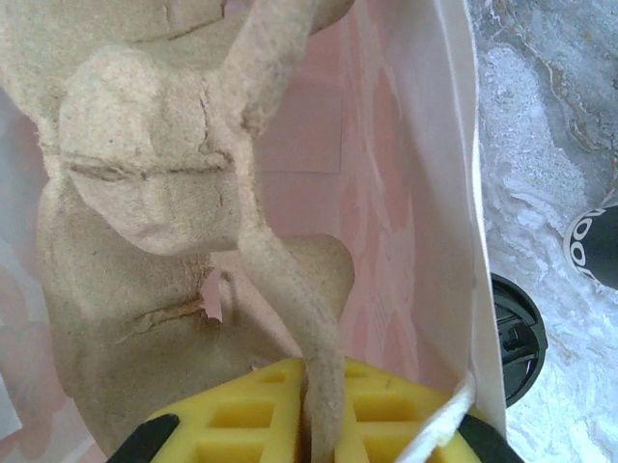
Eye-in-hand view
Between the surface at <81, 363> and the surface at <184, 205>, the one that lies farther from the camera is the surface at <81, 363>.
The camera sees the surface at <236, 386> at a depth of 74 mm.
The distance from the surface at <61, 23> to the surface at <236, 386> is 95 mm.
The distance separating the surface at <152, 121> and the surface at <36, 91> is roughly 41 mm.
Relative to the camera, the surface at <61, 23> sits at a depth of 91 mm.
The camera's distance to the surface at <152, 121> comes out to 72 mm.
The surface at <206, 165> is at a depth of 74 mm.
